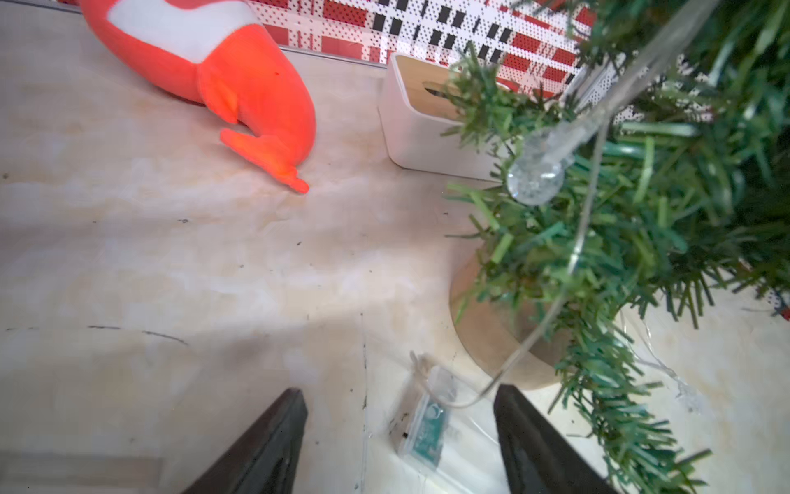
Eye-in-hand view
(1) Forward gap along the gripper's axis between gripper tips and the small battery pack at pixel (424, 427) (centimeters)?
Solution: 3.8 cm.
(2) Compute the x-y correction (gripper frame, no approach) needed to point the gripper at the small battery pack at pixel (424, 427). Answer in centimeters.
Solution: Right by 1.5 cm / down by 7.7 cm.
